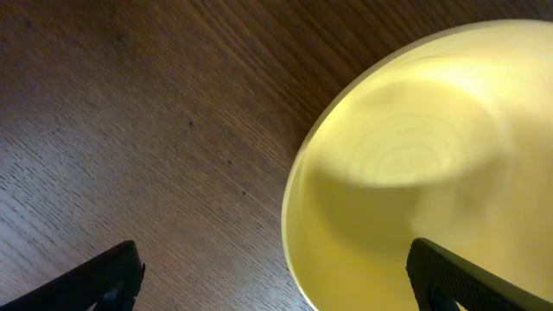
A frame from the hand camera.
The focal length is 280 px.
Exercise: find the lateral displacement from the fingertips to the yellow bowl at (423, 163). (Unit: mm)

71 millimetres right

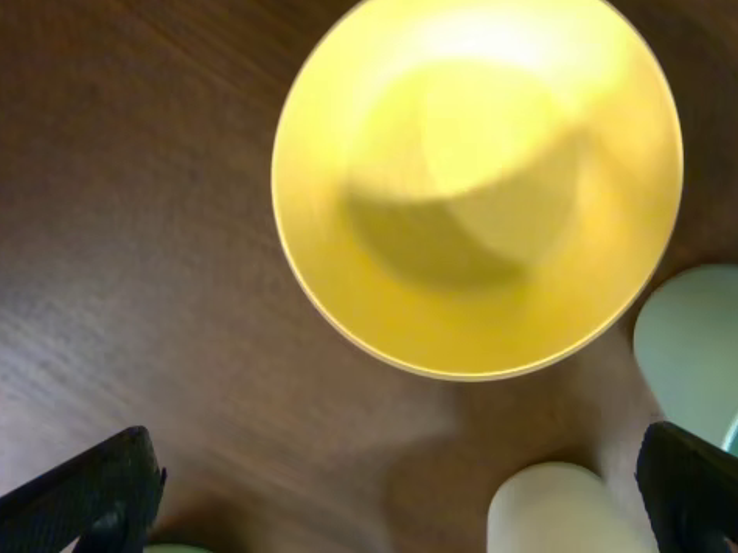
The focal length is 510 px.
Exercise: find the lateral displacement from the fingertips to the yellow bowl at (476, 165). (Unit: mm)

28 millimetres right

